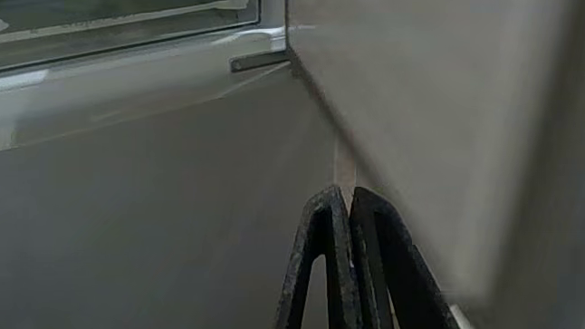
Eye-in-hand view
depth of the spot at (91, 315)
78.9cm
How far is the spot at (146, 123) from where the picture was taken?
69.7cm
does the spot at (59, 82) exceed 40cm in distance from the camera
yep
